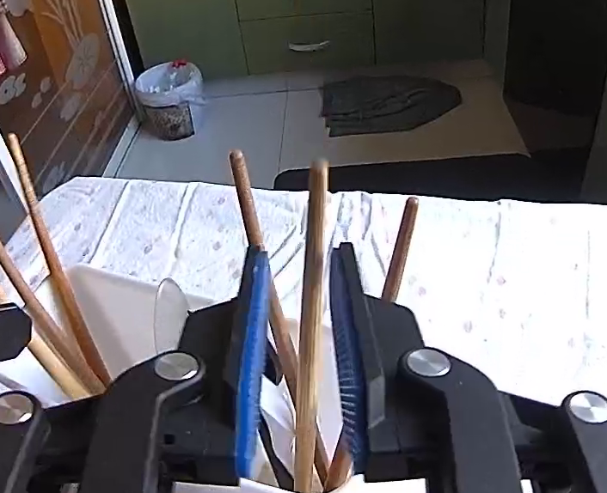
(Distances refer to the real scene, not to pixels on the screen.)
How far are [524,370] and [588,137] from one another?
0.87 meters

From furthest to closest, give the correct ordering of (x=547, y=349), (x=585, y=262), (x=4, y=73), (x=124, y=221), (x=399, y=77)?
1. (x=399, y=77)
2. (x=4, y=73)
3. (x=124, y=221)
4. (x=585, y=262)
5. (x=547, y=349)

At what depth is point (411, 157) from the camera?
1.59 meters

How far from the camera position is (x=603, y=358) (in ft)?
1.03

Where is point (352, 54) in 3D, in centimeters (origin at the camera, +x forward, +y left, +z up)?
(179.7, -18.0, 67.9)

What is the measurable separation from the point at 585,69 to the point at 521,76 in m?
0.45

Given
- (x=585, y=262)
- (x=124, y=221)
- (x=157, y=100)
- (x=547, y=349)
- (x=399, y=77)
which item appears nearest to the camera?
(x=547, y=349)

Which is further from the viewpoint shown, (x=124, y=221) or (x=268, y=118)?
(x=268, y=118)

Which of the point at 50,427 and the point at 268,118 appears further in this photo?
the point at 268,118

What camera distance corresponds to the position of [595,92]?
92.4cm

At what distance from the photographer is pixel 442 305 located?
0.37 meters

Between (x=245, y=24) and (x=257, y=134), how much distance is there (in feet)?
1.29

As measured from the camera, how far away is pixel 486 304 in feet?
1.19

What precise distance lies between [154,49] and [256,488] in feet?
6.24

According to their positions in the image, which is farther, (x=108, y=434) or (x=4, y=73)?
(x=4, y=73)

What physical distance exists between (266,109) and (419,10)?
649 mm

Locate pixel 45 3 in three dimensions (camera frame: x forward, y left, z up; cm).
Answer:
(121.9, 71.8, 64.0)

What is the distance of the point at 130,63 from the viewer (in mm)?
1766

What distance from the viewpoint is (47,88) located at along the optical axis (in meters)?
1.28

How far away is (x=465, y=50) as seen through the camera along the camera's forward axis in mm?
1761

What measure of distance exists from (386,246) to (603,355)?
18.6 centimetres

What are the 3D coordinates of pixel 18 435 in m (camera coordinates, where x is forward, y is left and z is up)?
(0.065, 0.040, -0.029)

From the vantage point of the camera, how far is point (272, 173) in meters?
1.62
